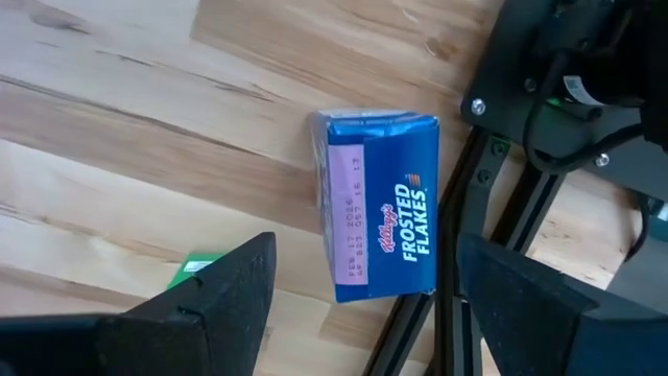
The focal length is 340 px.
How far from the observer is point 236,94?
0.735 ft

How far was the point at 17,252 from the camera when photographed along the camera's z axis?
23.8cm

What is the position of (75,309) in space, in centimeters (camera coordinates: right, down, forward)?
(-20.1, 9.2, 25.5)

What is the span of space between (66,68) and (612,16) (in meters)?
0.308

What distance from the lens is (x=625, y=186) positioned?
249 millimetres

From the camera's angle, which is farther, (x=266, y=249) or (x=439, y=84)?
(x=439, y=84)

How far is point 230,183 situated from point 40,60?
0.446 feet

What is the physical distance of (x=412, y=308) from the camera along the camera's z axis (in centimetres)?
26.2

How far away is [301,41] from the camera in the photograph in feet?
0.718

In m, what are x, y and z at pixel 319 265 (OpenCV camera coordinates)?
(-0.016, 0.060, 0.264)

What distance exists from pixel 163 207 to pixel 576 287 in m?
0.245

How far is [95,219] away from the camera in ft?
0.780

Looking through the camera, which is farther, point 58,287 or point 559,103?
point 58,287

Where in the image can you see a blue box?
[381,204]

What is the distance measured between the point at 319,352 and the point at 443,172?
0.594 feet

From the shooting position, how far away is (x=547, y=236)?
273 mm

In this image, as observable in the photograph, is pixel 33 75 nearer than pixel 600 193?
Yes

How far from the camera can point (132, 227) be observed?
0.242 m
